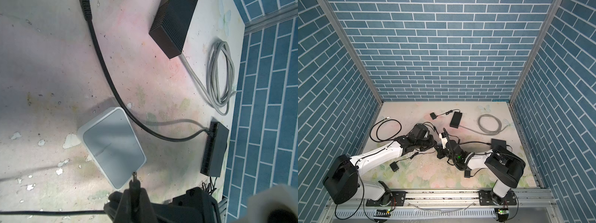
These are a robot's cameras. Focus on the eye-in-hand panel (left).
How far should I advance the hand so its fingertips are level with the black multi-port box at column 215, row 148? 24.7 centimeters.
